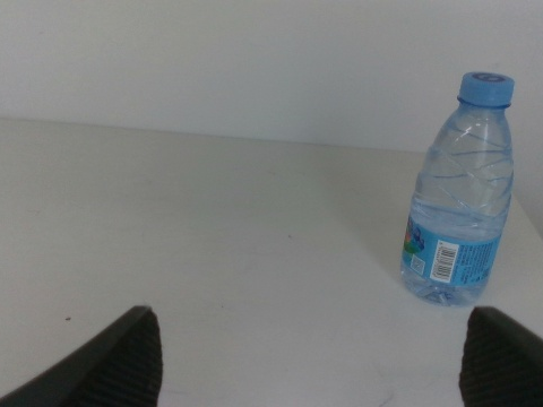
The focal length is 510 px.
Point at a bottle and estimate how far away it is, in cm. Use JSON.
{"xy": [463, 190], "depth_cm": 34.5}
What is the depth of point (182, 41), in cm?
60.4
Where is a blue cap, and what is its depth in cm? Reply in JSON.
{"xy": [485, 89], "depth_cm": 31.7}
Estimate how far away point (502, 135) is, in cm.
33.4
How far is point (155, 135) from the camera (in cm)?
63.5
